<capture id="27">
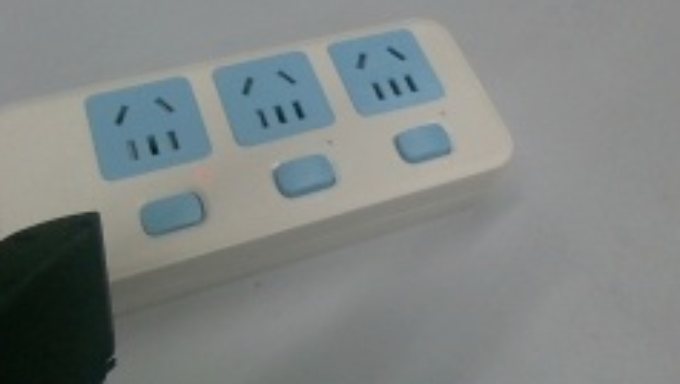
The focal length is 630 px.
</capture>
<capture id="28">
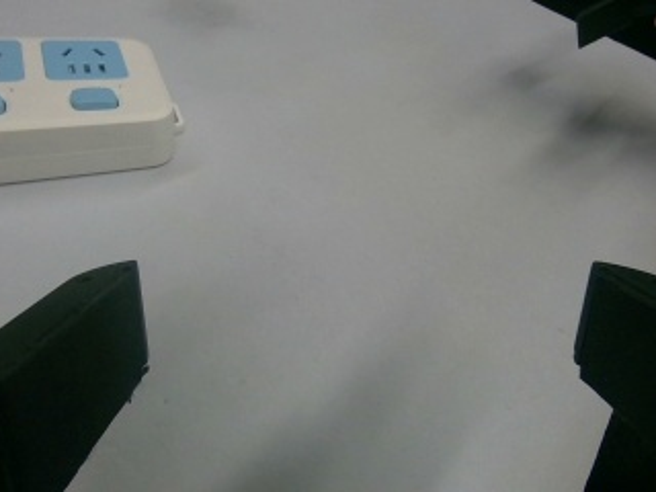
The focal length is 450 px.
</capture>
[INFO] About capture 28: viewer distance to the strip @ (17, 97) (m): 0.179
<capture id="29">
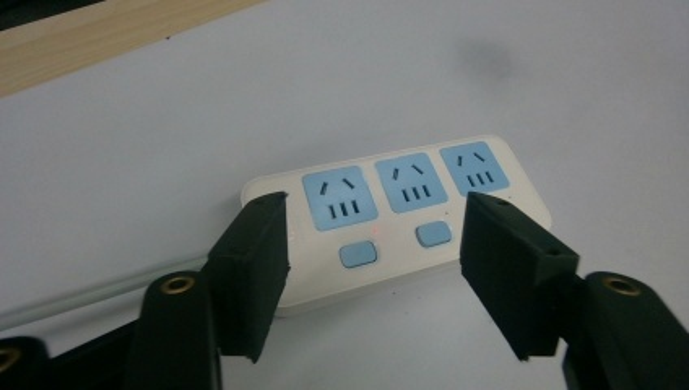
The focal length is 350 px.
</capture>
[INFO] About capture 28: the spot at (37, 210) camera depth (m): 0.186
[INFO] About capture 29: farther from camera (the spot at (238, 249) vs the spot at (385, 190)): spot at (385, 190)
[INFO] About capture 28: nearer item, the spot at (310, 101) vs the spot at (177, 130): spot at (177, 130)
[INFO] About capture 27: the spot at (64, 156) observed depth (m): 0.192
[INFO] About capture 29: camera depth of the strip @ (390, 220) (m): 0.185
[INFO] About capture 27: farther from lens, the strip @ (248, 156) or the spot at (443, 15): spot at (443, 15)
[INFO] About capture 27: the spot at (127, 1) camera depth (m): 0.265
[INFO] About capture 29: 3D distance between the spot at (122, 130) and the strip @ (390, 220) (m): 0.180
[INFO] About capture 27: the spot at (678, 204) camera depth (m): 0.246
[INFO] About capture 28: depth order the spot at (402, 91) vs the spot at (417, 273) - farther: spot at (402, 91)
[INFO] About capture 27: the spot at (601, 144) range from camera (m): 0.257
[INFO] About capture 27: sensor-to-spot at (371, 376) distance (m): 0.201
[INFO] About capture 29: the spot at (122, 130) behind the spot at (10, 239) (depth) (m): 0.038
